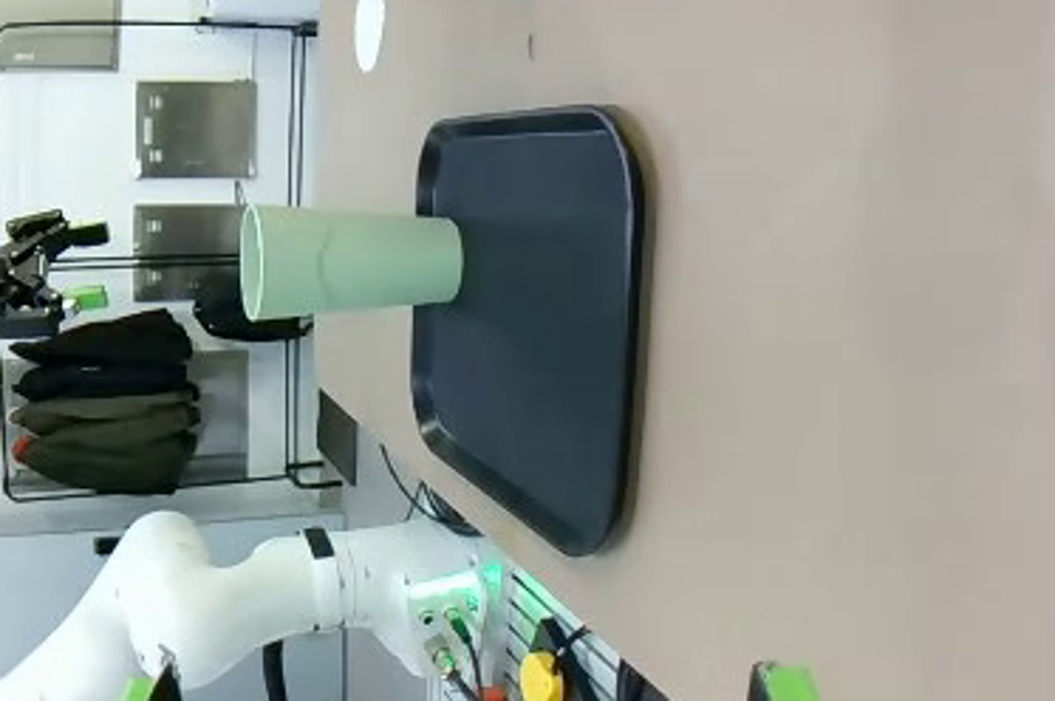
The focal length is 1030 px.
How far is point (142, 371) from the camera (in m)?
4.115
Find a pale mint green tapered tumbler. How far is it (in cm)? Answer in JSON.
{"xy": [306, 258], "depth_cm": 71.4}
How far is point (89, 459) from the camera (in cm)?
411.3
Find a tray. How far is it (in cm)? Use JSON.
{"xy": [527, 363], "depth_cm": 67.7}
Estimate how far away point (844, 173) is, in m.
0.387
